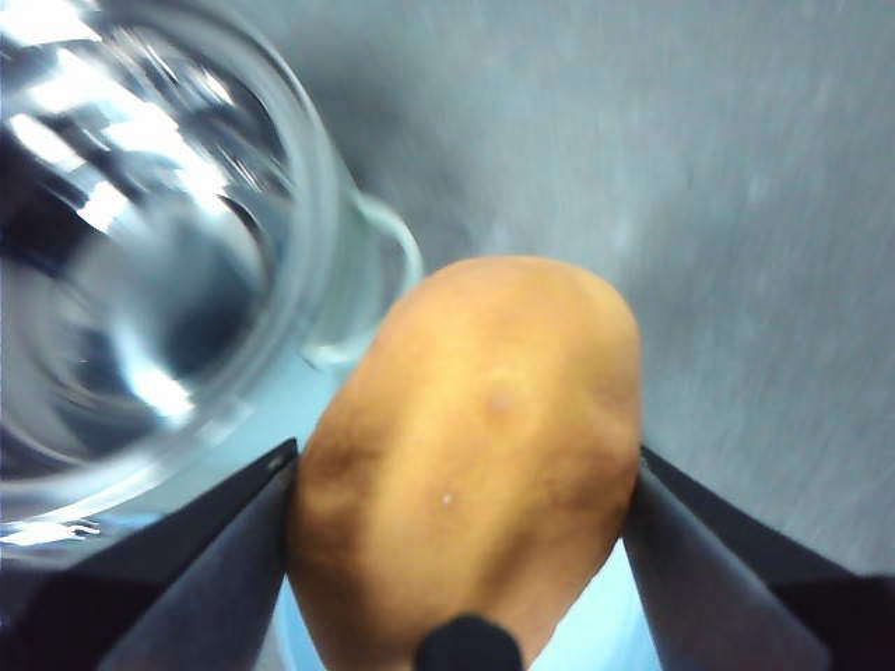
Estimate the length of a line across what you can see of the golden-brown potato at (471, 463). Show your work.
Actual size ≈ 5.9 cm
Endpoints: (299, 463), (638, 463)
Apparent size = 638 - 299 = 339 px
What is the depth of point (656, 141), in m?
0.385
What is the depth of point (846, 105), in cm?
38.6
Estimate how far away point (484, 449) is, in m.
0.092
